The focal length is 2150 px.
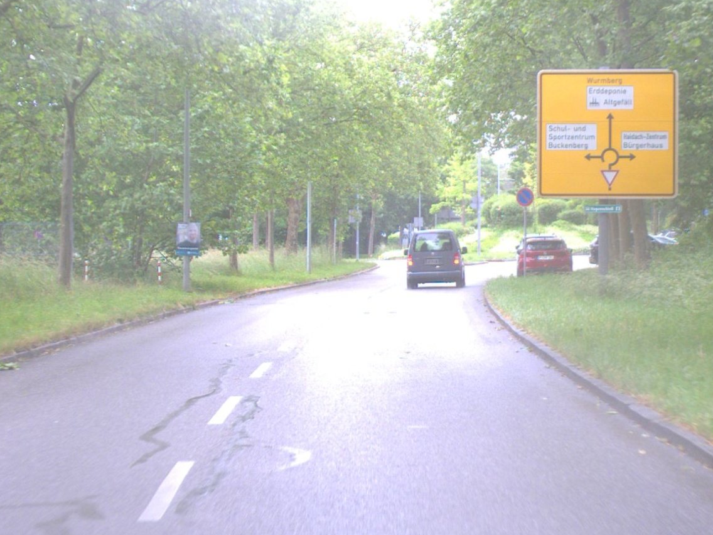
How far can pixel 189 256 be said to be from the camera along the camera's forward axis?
62517mm

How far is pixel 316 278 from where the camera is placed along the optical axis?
3120 inches

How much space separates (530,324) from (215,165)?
952 inches

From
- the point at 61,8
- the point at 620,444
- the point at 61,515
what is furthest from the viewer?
the point at 61,8

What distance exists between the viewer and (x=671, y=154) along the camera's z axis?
42197 mm

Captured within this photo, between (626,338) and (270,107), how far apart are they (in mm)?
36225

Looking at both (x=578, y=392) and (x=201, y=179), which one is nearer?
(x=578, y=392)

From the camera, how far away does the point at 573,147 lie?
4242 centimetres

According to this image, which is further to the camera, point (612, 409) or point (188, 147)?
point (188, 147)

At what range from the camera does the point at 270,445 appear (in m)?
16.0

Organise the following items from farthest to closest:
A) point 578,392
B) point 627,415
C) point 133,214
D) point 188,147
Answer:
point 133,214 → point 188,147 → point 578,392 → point 627,415

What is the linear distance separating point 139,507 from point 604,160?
101ft

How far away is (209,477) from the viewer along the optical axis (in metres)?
14.0

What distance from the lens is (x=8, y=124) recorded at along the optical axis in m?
56.1

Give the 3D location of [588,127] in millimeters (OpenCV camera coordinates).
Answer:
(4574, -2751, 42393)

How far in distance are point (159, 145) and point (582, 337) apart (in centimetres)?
2706

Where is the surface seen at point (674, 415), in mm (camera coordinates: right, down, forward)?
(2656, 1227, 17915)

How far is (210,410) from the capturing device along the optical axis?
19.4 metres

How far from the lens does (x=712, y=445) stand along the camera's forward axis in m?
15.6

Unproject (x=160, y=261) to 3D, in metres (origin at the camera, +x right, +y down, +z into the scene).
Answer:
(-5.64, -0.17, 61.89)

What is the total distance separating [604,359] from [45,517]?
13.0 m

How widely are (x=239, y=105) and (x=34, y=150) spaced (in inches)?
203
